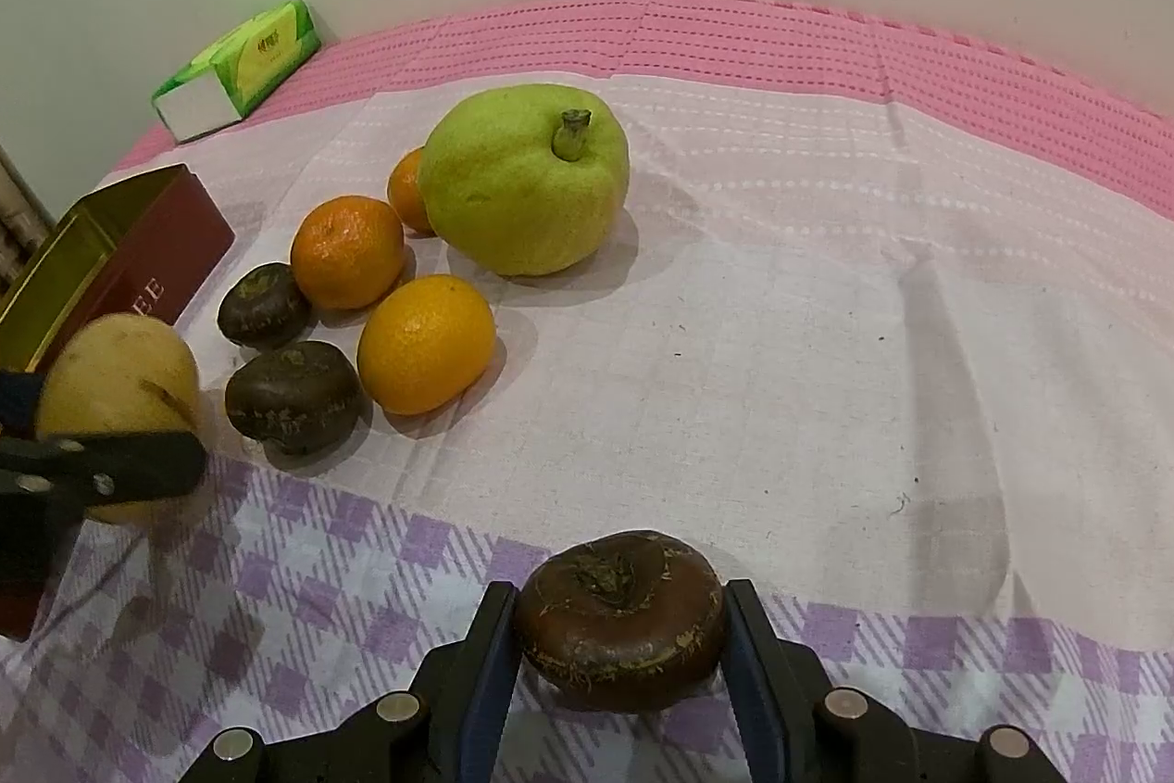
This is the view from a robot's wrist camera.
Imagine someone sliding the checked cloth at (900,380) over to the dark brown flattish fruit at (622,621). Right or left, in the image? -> left
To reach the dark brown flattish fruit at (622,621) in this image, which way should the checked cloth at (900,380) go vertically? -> down
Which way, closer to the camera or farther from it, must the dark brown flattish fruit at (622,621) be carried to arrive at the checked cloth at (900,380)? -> farther
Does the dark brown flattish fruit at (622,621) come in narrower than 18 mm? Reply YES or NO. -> NO
